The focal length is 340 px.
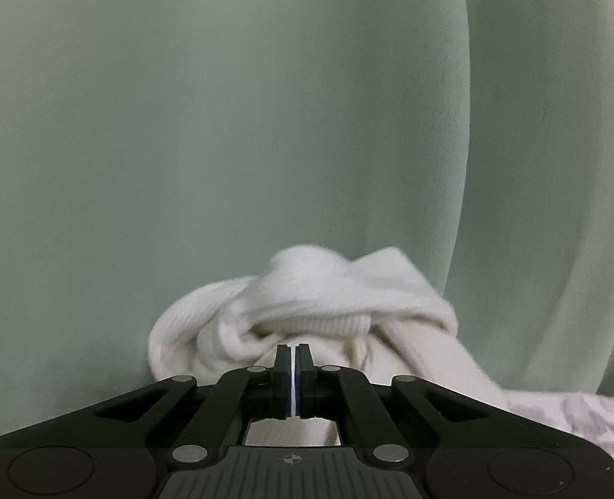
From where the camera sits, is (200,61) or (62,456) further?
(200,61)

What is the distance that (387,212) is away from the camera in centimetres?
25.6

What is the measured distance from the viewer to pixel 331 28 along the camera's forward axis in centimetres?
22.0

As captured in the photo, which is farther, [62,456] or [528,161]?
[528,161]

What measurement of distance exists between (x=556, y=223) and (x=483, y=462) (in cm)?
25.1

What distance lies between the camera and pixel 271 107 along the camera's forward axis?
25.2 cm

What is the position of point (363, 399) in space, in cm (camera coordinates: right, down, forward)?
(1.5, 3.9, 8.2)

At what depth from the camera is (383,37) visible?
213 millimetres

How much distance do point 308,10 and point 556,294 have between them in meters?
0.311

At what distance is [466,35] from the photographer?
7.91 inches

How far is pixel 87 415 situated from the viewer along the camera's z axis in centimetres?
6.1

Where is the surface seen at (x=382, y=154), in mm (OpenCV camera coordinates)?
(57, -71, 243)

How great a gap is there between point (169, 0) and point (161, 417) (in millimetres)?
314

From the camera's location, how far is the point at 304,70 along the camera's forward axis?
0.774 ft

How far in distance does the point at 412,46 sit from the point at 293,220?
17.0 cm

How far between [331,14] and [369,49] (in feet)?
0.138

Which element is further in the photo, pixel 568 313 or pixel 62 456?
pixel 568 313

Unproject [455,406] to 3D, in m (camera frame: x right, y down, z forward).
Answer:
(0.039, 0.040, 0.075)

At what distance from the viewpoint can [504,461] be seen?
0.047 meters

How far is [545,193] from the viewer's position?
21.8 cm

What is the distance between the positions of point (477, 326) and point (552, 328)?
80 mm
